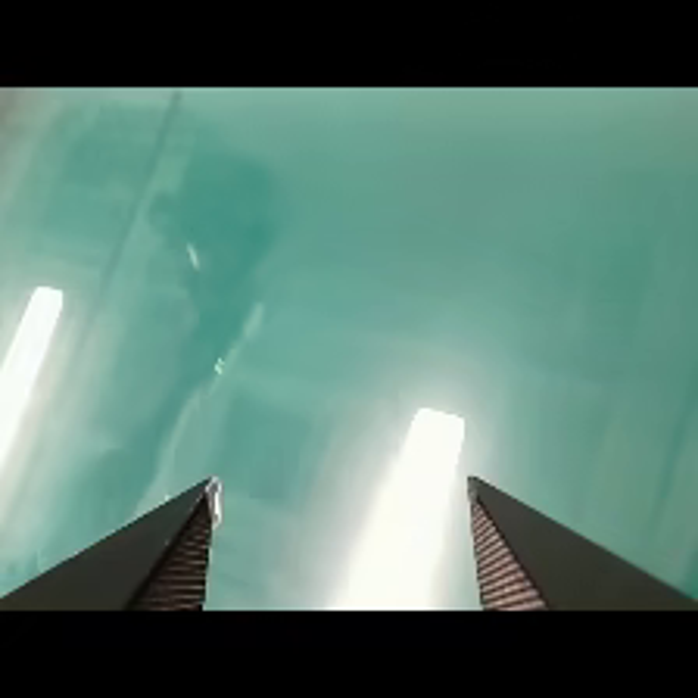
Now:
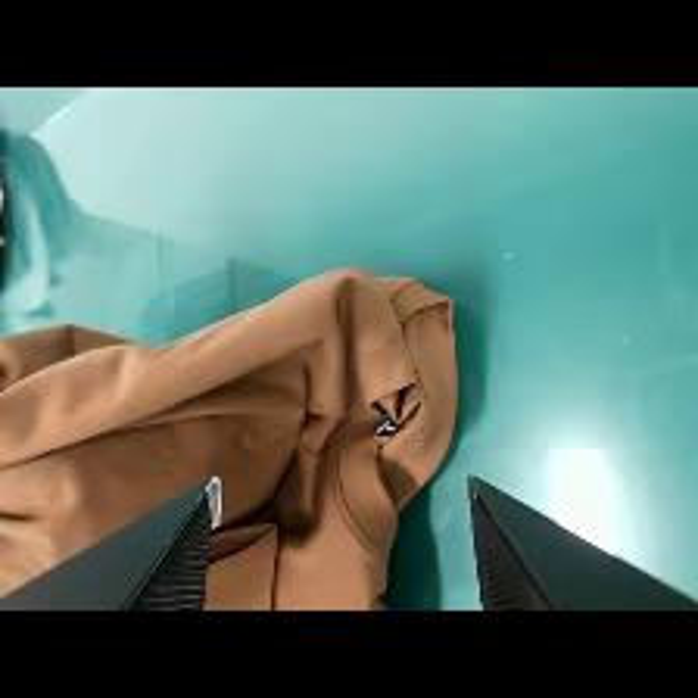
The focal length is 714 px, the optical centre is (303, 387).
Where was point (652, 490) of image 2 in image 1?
out of view
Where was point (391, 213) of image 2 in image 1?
out of view
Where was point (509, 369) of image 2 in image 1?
out of view
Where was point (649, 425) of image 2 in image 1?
out of view
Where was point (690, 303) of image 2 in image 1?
out of view
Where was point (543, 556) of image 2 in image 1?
on the gripper
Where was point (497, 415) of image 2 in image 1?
out of view
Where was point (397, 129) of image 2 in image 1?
out of view
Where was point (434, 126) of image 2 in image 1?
out of view
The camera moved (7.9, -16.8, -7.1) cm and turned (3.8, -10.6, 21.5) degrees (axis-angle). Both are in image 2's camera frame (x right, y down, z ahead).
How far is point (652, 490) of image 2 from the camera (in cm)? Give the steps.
Match in image 1: out of view, so can't triangulate
Depth by eye ~ 29.8 cm
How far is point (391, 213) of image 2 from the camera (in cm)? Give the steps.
Match in image 1: out of view, so can't triangulate
Depth by eye ~ 40.4 cm
